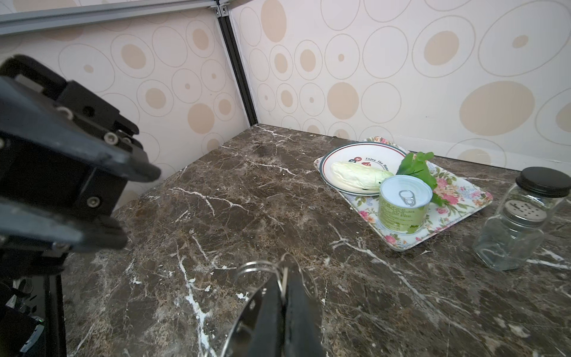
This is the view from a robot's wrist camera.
1. which is deeper the point at (266, 14) or the point at (62, 259)
the point at (266, 14)
2. How much farther into the scene does the point at (62, 289) lie than the point at (105, 178) (centimeters)?
around 27.0 cm
3. Ranking the point at (401, 247) and the point at (102, 118) by distance from the camera, which comes out farther?
the point at (401, 247)
4. From where this photo was taken, how far away is the point at (494, 217) (centimeters)?
around 25.9 cm
